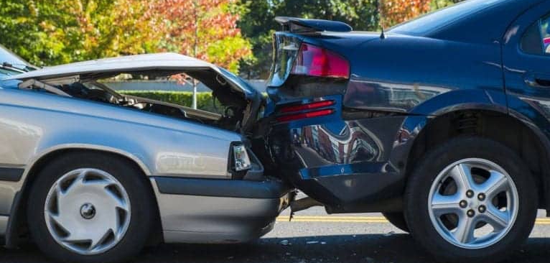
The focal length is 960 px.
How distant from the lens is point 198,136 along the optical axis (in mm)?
5155

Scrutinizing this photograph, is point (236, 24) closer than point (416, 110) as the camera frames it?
No

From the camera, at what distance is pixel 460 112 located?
5264 millimetres

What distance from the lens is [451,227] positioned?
5.49m

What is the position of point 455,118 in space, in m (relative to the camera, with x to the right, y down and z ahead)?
(1.02, -0.07, 5.40)

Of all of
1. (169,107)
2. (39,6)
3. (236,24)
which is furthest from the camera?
(236,24)

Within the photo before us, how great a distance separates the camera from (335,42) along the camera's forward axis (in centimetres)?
521

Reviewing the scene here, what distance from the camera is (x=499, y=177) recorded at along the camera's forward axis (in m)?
5.17

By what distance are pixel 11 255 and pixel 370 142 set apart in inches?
86.3

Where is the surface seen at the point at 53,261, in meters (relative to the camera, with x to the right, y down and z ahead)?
(-1.21, 0.71, 5.29)

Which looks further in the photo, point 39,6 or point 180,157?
point 39,6

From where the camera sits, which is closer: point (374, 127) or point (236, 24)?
point (374, 127)

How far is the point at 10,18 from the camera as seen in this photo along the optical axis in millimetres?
28335

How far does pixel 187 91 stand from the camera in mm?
34530

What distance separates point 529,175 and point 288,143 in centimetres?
132

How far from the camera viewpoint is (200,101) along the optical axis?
3090 centimetres

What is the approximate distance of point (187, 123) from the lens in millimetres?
5178

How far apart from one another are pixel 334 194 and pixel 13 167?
172 centimetres

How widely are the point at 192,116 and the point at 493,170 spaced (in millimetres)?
2231

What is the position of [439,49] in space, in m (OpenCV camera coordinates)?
(0.89, -0.45, 5.20)

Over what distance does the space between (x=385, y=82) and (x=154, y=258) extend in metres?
1.70

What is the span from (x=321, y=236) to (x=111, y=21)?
17620 millimetres

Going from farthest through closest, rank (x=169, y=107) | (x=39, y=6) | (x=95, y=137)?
(x=39, y=6) → (x=169, y=107) → (x=95, y=137)
